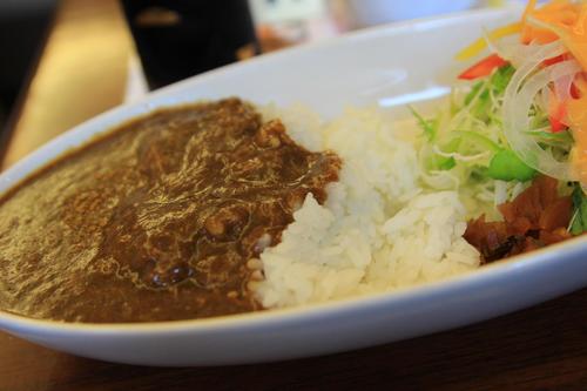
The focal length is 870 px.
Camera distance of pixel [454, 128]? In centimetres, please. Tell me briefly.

It's about 36.4 centimetres away.

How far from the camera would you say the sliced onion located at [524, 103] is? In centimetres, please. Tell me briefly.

The depth is 33.2 centimetres.

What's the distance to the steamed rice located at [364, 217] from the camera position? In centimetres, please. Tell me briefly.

The camera is 33.6 centimetres from the steamed rice located at [364, 217].

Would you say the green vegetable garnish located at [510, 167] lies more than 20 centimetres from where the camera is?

yes

